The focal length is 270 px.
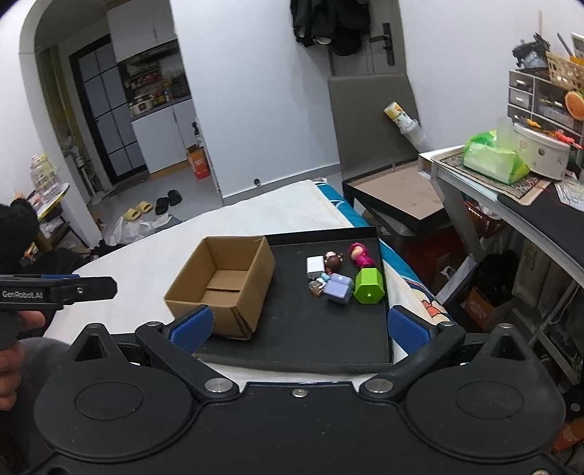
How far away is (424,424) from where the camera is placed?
0.134 feet

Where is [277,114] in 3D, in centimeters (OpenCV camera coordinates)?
(-14.2, -80.3, 159.1)

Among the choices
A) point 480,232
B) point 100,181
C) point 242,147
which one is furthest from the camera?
point 100,181

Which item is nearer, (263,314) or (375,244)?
(263,314)

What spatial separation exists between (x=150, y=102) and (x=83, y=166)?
116.4cm

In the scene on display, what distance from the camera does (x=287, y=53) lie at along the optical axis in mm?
1373

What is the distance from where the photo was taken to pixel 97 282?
0.520 ft

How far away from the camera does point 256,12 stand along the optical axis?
1161mm

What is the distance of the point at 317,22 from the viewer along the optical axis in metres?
1.020

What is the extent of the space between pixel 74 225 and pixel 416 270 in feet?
6.804

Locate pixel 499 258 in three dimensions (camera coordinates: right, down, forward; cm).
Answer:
(62.6, 5.2, 68.6)

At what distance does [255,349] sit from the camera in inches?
17.46

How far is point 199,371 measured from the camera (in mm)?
60

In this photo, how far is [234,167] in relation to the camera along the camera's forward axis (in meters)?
1.709

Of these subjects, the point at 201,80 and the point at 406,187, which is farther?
the point at 201,80

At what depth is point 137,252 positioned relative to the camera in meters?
0.764

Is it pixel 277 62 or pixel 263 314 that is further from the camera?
pixel 277 62

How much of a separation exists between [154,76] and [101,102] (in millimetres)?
757

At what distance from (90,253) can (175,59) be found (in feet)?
7.349

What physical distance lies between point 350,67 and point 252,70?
0.581 metres

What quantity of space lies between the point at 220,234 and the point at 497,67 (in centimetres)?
96.9

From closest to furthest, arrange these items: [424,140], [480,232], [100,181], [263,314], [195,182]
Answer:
[263,314], [480,232], [424,140], [195,182], [100,181]

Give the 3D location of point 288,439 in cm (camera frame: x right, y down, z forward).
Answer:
(-0.2, 3.7, 4.1)
